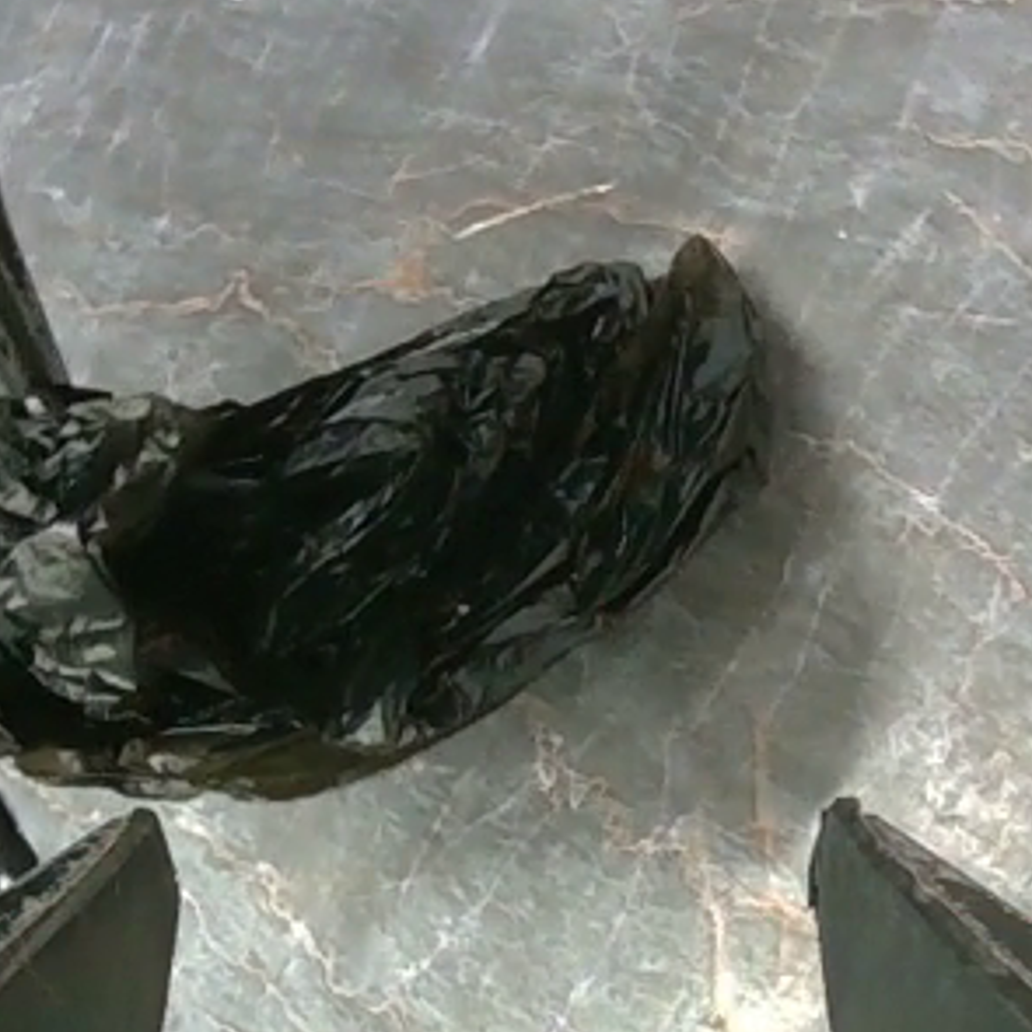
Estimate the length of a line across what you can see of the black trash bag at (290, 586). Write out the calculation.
Physical span ≈ 5.3 cm
Edges: (254, 403), (330, 783)
Span in pixels = √((330 - 254)² + (783 - 403)²) = 388 px
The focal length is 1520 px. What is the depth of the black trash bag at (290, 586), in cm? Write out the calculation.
Distance = focal length · physical span / span in pixels = 1520 · 5.3 / 388 = 20.8 cm
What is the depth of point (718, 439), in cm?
22.7
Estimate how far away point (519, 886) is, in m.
0.240
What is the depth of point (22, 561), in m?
0.188
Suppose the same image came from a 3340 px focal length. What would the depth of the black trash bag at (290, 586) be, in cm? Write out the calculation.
Distance = focal length · physical span / span in pixels = 3340 · 5.3 / 388 = 45.6 cm
